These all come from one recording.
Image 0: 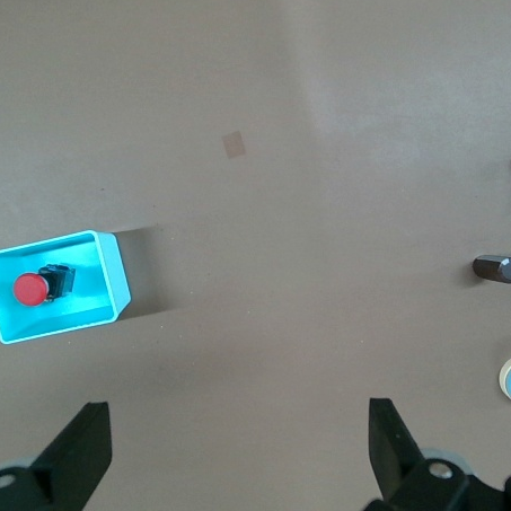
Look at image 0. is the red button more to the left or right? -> Left.
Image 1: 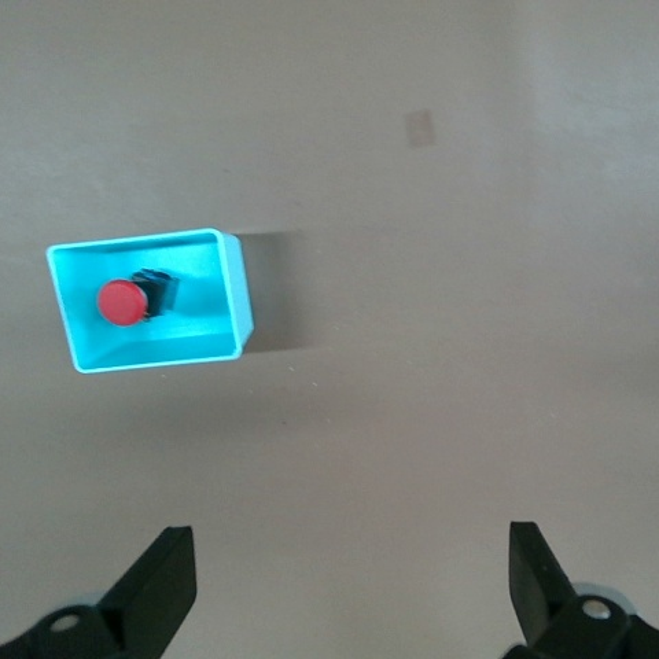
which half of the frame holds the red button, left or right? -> Left.
